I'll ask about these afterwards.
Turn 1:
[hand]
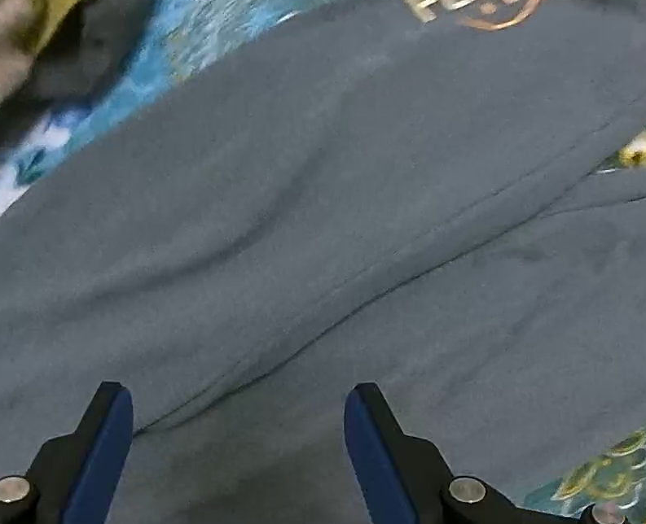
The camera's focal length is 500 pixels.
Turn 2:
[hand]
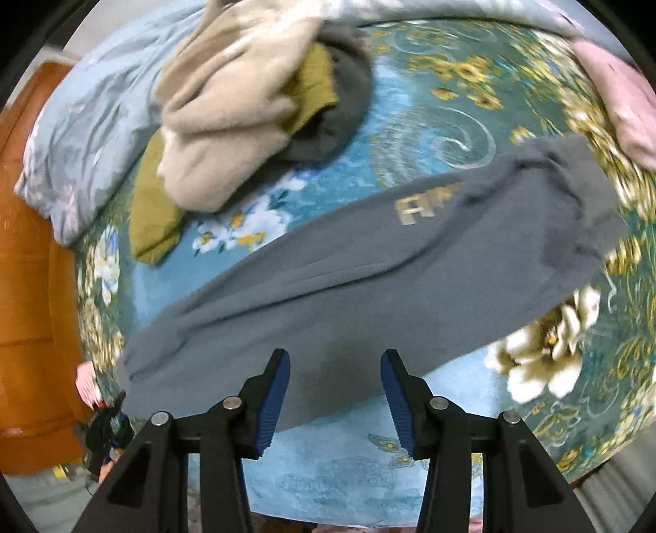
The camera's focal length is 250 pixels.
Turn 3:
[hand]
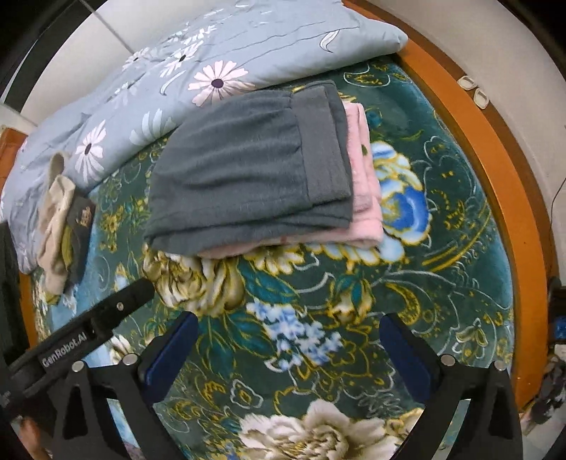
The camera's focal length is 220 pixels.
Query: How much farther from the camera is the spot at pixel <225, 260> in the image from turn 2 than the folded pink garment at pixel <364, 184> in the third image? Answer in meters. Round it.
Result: 0.08 m
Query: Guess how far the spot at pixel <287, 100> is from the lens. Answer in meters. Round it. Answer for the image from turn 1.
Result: Around 0.30 m
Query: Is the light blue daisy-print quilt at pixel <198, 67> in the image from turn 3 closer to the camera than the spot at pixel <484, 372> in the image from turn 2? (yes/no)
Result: No
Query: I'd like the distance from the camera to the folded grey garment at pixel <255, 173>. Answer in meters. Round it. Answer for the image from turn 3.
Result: Around 0.22 m
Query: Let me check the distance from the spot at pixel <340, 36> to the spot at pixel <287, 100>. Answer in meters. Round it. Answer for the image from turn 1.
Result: Around 0.06 m
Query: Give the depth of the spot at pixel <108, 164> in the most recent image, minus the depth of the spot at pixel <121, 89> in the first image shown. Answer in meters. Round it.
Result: 0.10 m
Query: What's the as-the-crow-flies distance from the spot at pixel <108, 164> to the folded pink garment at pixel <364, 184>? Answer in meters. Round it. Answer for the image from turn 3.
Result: Around 0.61 m
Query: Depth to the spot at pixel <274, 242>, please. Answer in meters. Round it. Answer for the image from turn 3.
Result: Around 0.29 m
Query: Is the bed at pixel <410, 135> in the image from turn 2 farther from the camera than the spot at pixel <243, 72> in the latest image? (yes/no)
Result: No
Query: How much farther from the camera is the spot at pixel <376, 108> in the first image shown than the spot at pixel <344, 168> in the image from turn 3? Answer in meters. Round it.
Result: 0.09 m
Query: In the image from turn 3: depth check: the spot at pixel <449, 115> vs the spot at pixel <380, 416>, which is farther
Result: The spot at pixel <449, 115>
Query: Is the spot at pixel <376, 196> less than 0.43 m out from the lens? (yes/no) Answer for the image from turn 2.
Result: Yes
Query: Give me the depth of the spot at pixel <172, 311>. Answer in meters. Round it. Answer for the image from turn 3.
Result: Around 0.32 m
